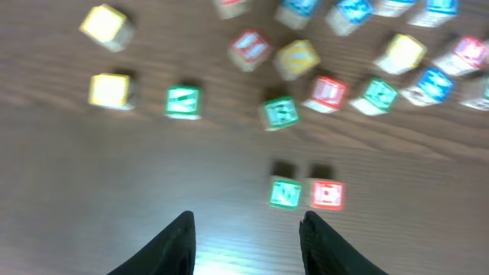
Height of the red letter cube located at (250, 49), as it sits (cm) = 3
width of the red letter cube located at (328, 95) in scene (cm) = 4
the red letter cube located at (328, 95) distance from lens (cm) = 27
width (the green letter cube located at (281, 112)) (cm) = 4
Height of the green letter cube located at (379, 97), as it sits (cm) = 3
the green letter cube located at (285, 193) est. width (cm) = 3
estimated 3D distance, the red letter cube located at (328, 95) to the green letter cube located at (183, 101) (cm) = 15
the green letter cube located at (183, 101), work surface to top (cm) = 3
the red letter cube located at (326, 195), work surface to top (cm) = 3
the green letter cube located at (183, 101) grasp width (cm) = 3
